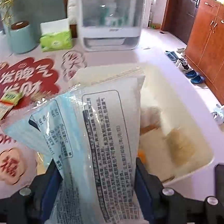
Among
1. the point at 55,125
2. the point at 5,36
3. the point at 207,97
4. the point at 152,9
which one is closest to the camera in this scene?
the point at 55,125

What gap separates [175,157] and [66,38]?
0.575m

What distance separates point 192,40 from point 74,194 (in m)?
2.326

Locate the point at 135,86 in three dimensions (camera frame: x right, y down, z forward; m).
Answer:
(0.016, -0.017, 0.106)

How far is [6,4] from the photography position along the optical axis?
0.473m

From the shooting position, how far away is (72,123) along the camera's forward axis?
95mm

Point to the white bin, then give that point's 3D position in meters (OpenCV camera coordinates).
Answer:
(186, 122), at (0.169, 0.022, 0.331)

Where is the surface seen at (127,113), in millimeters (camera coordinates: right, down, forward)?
(10, 1, 100)

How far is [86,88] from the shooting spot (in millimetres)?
97

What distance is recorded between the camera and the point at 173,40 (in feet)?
8.448

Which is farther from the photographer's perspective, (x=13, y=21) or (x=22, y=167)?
(x=13, y=21)

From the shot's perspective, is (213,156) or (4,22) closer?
(213,156)

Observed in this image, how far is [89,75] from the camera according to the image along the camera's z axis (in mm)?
402

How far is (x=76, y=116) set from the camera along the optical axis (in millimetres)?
95

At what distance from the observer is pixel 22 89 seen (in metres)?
0.444

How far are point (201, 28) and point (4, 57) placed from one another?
210.7 centimetres

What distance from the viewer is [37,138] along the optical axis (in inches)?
4.21

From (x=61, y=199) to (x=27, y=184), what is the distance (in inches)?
9.49
